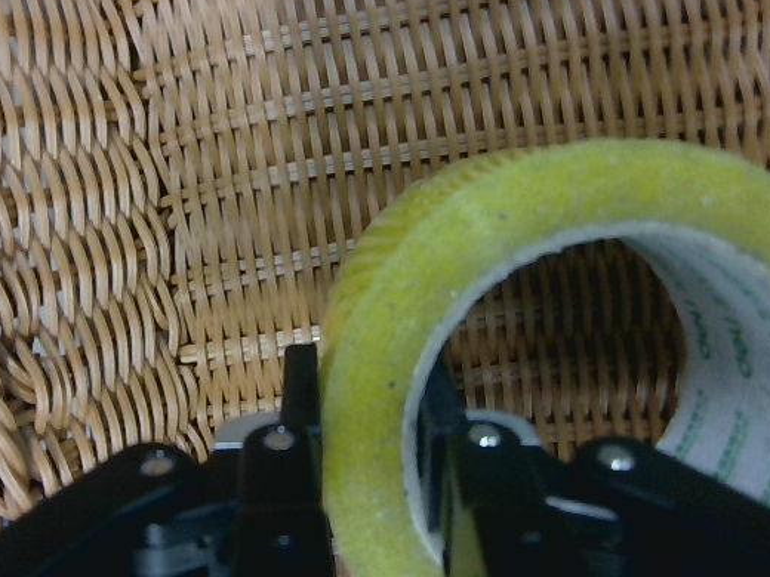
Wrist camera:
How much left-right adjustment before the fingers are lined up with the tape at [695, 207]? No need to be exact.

2in right

